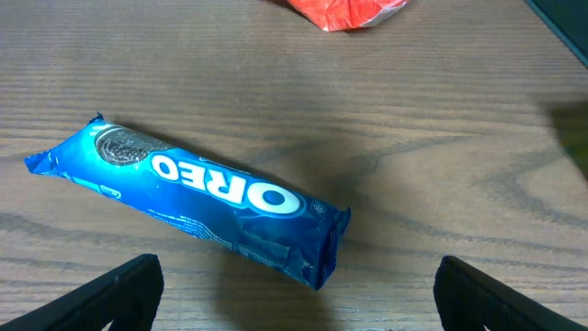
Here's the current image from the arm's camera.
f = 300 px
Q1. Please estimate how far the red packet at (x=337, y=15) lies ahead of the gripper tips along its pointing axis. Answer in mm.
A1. 196

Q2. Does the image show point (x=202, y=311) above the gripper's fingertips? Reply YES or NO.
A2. NO

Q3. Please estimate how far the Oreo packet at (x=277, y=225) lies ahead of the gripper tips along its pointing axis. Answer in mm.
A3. 57

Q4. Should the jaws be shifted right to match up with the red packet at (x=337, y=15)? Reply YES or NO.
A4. YES

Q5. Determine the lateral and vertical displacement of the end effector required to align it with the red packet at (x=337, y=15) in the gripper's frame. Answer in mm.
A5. right 34, up 76

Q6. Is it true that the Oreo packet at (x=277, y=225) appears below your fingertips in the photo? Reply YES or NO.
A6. NO

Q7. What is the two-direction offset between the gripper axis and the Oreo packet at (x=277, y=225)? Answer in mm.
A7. left 9, down 26

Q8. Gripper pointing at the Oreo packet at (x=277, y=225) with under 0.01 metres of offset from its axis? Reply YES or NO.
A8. NO

